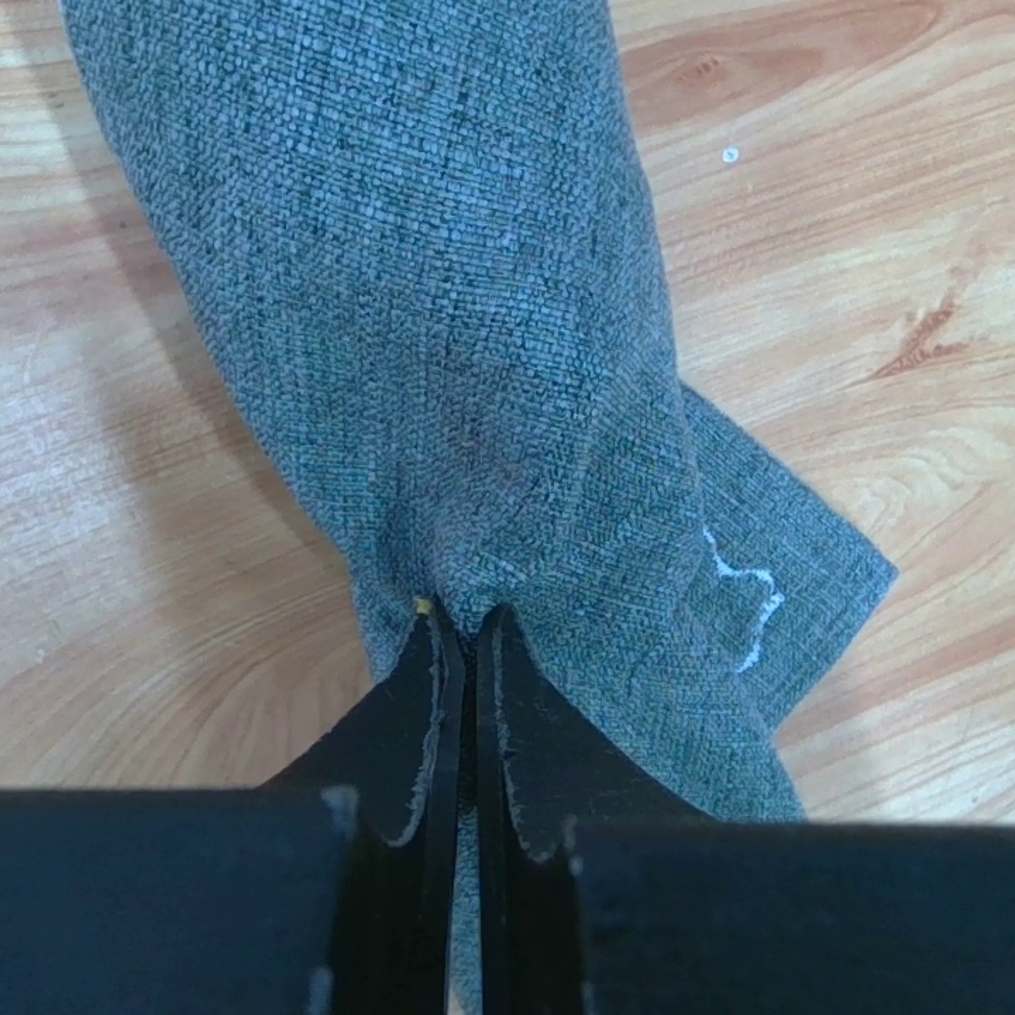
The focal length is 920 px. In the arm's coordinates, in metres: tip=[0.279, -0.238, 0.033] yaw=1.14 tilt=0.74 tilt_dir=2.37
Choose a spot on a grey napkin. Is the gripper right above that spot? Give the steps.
Grey napkin: pixel (430, 275)
Where the gripper would land: (434, 593)
Gap right in the image ~ -0.013 m
Gap up in the image ~ 0.055 m
Image right, in the arm's axes = (cos(yaw), sin(yaw)) = (cos(1.14), sin(1.14)) = (0.418, 0.909)
Image up, in the arm's axes = (-sin(yaw), cos(yaw)) = (-0.909, 0.418)
Move = gap right * image right + gap up * image up = -0.013 * (0.418, 0.909) + 0.055 * (-0.909, 0.418) = (-0.055, 0.011) m
Goal = tip + move = (0.279, -0.238) + (-0.055, 0.011) = (0.224, -0.227) m
Length of the move = sqrt((-0.055)**2 + 0.011**2) = 0.056 m
Lined up (within 0.02 m)? 0.056 >= 0.02, so no
